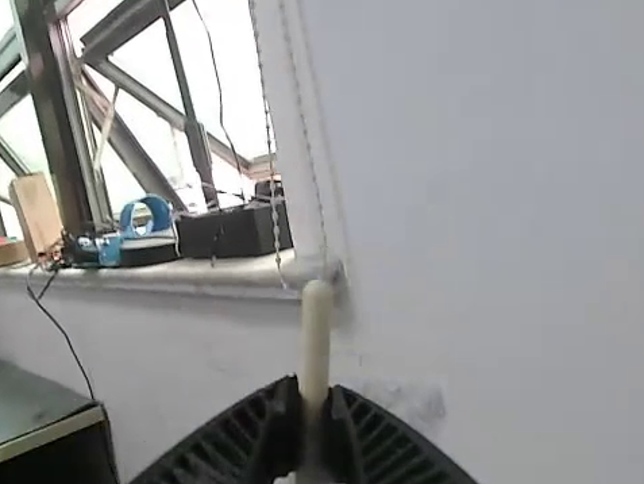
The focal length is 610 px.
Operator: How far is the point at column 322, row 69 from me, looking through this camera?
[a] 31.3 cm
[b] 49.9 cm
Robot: b
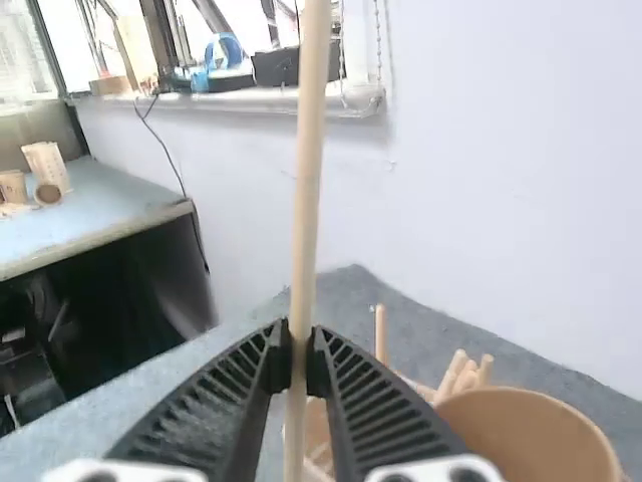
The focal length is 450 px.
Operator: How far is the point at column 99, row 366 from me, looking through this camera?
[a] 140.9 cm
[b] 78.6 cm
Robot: a
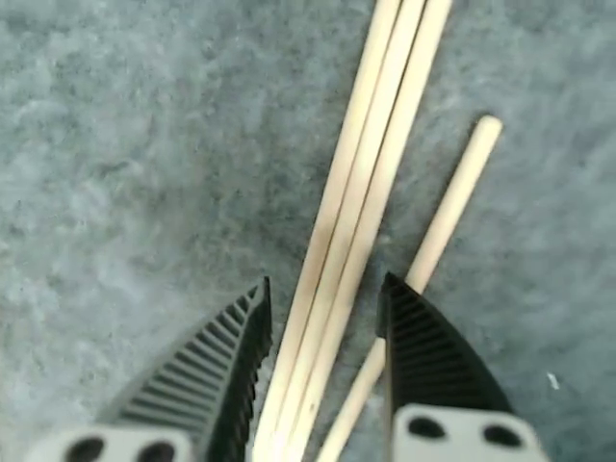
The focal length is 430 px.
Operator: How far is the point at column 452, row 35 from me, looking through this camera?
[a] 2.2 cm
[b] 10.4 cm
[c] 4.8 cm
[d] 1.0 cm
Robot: b
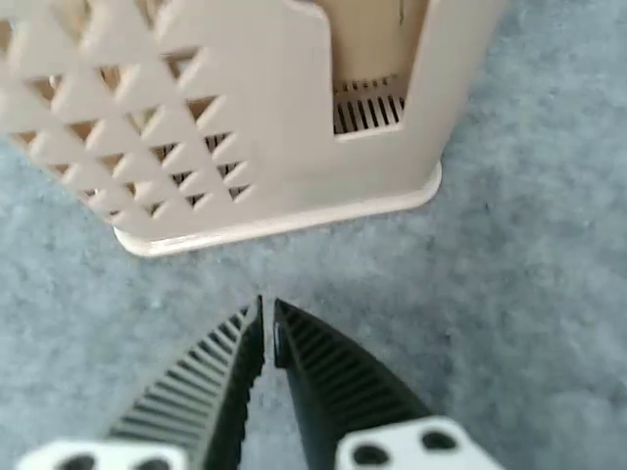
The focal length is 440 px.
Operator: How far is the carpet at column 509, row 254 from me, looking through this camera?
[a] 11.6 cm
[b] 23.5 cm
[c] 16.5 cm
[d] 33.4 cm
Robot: c
